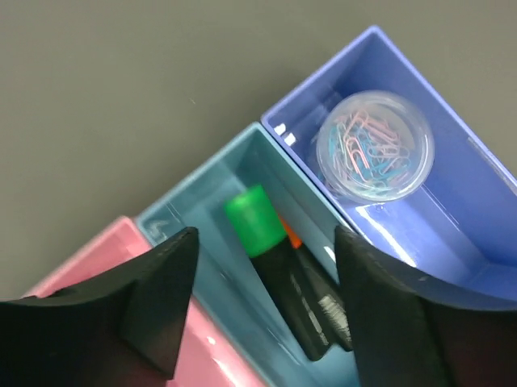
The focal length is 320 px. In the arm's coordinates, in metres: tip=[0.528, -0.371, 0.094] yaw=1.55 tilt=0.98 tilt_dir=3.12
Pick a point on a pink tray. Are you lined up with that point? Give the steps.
Pink tray: pixel (208, 362)
Going straight down, the gripper lands at: (265, 233)
Offset right in the image ≈ -0.039 m
Offset up in the image ≈ -0.085 m
Image right, in the arm's axes = (cos(yaw), sin(yaw)) = (cos(1.55), sin(1.55)) = (0.021, 1.000)
Image up, in the arm's axes = (-sin(yaw), cos(yaw)) = (-1.000, 0.021)
Move = offset right * image right + offset up * image up = -0.039 * (0.021, 1.000) + (-0.085) * (-1.000, 0.021) = (0.084, -0.041) m
New position = tip + move = (0.528, -0.371) + (0.084, -0.041) = (0.612, -0.412) m
Length of the move = sqrt(0.084^2 + (-0.041)^2) = 0.093 m
Lined up (within 0.02 m)? 0.093 >= 0.02, so no
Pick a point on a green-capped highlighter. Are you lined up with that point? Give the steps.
Green-capped highlighter: pixel (250, 211)
Going straight down, the gripper lands at: (265, 233)
Offset right in the image ≈ -0.009 m
Offset up in the image ≈ 0.013 m
Image right, in the arm's axes = (cos(yaw), sin(yaw)) = (cos(1.55), sin(1.55)) = (0.021, 1.000)
Image up, in the arm's axes = (-sin(yaw), cos(yaw)) = (-1.000, 0.021)
Move = offset right * image right + offset up * image up = -0.009 * (0.021, 1.000) + 0.013 * (-1.000, 0.021) = (-0.013, -0.009) m
New position = tip + move = (0.528, -0.371) + (-0.013, -0.009) = (0.515, -0.380) m
Length of the move = sqrt((-0.013)^2 + (-0.009)^2) = 0.016 m
Lined up (within 0.02 m)? 0.016 < 0.02, so yes
